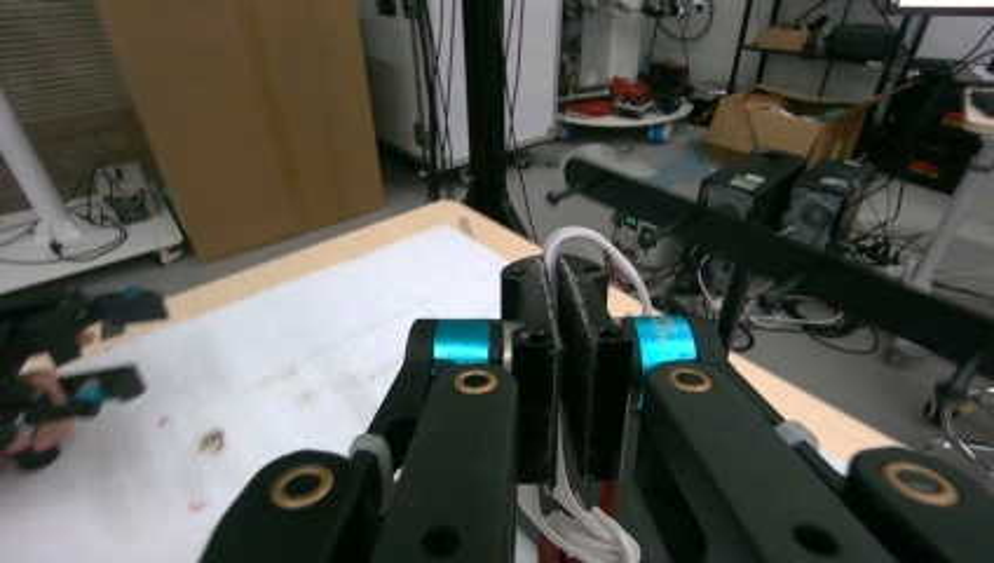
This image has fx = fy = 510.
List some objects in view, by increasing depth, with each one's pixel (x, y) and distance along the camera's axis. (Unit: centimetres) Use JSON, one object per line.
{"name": "black computer tower", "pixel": [756, 186], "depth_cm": 146.7}
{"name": "black computer tower", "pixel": [821, 212], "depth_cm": 151.4}
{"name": "small cardboard box", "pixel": [817, 130], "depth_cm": 212.0}
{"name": "white cabinet", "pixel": [402, 57], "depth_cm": 219.1}
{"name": "black metal shelf", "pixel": [819, 52], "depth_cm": 253.7}
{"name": "small cardboard box", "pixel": [781, 36], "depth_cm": 260.6}

